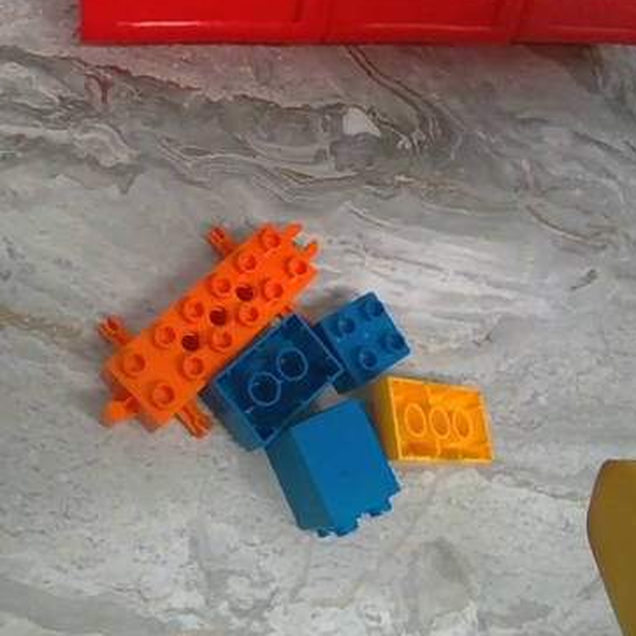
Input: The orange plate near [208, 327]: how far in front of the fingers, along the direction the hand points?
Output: 16.5 cm.
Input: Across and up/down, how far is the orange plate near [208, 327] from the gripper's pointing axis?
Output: Left 1.3 cm / down 7.6 cm.
